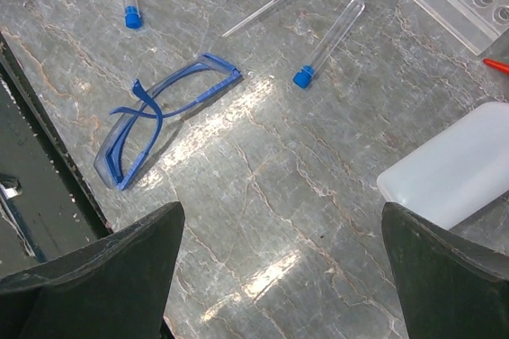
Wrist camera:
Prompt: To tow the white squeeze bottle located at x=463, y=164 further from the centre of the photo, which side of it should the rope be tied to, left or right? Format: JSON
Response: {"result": "right"}

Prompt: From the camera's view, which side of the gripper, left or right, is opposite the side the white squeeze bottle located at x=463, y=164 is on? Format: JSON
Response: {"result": "left"}

